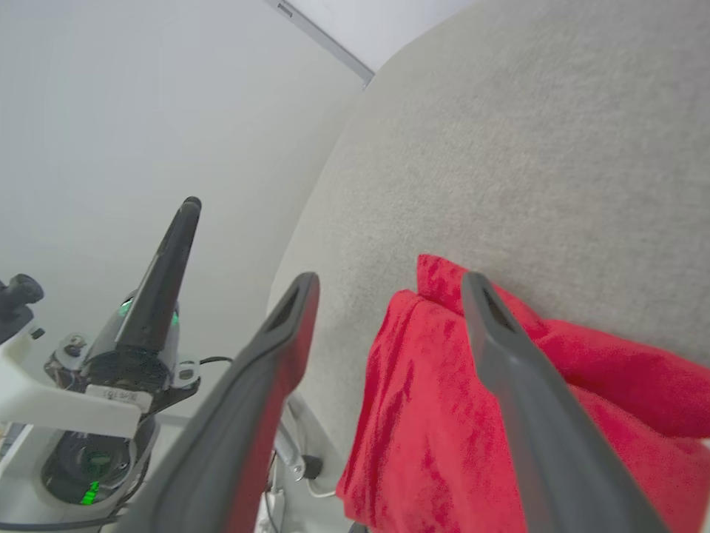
what depth is the red cloth at 434,414 at
(in cm) Reply in plain English. -> It's roughly 17.5 cm from the lens.
what depth is point 399,337 at
(in cm) Reply in plain English. -> It's roughly 20.7 cm from the lens.
what depth is point 166,284 at
(in cm) Reply in plain English. -> It's roughly 22.3 cm from the lens.
what depth is point 84,138 at
(in cm) Reply in plain English. -> It's roughly 77.9 cm from the lens.
what depth is point 372,206 at
(in cm) Reply in plain English. -> It's roughly 37.6 cm from the lens.
